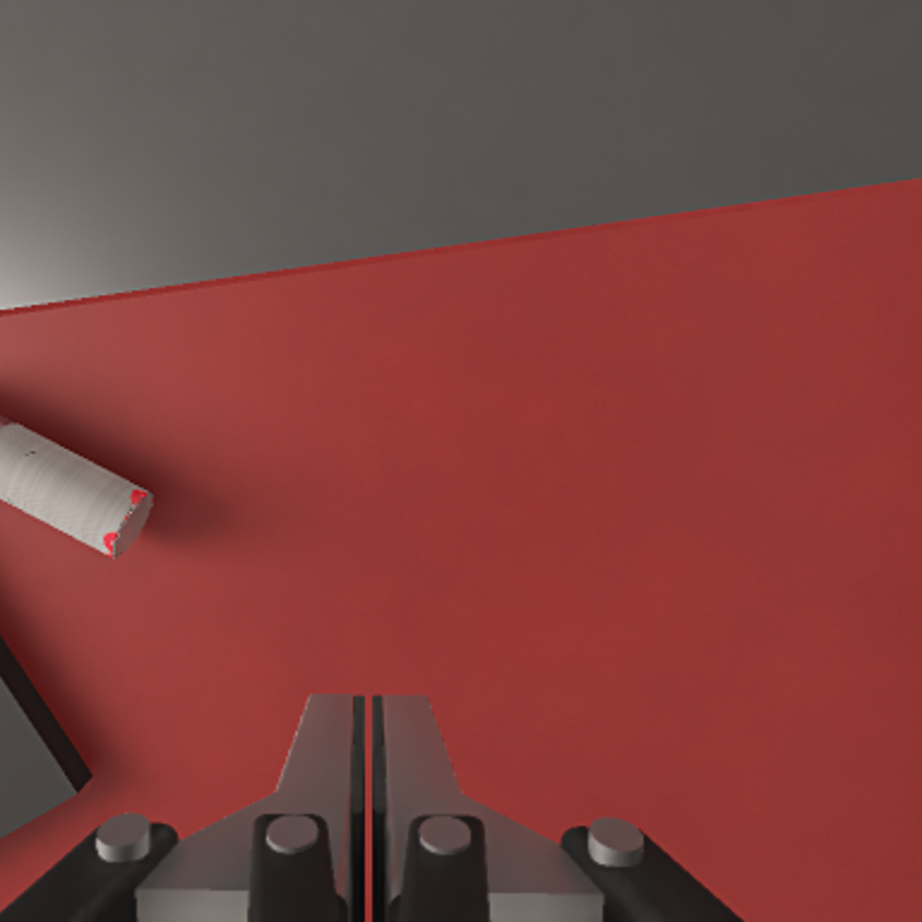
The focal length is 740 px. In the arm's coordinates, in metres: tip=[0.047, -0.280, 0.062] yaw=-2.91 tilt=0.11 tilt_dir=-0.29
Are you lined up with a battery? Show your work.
Battery: pixel (18, 464)
Where the gripper would land: (402, 584)
Error right in the image ≈ -0.091 m
Error up in the image ≈ 0.032 m
Image right, in the arm's axes = (cos(yaw), sin(yaw)) = (cos(-2.91), sin(-2.91)) = (-0.973, -0.230)
Image up, in the arm's axes = (-sin(yaw), cos(yaw)) = (0.230, -0.973)
Move = error right · image right + error up · image up = -0.091 · (-0.973, -0.230) + 0.032 · (0.230, -0.973) = (0.096, -0.010) m
Goal = tip + move = (0.047, -0.280) + (0.096, -0.010) = (0.143, -0.290) m
Distance to move = √(0.096² + (-0.010)²) = 0.097 m
Lined up (within 0.02 m)? 0.097 ≥ 0.02, so no
